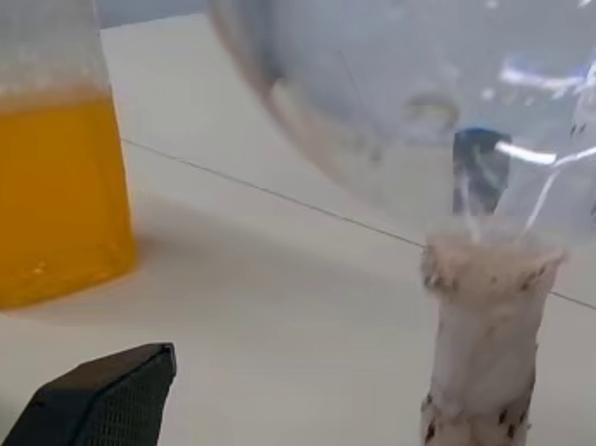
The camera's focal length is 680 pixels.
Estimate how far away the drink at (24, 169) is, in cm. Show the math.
Physical span ≈ 6.7 cm
Edge pixels: (14, 97), (43, 297)
Apparent span = sqrt((43 - 14)^2 + (297 - 97)^2) = 202 px
Depth = focal length * physical span / apparent span = 680 * 6.7 / 202 = 22.6 cm
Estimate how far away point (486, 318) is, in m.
0.08
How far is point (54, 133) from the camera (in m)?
0.22
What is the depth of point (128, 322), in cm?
22.4
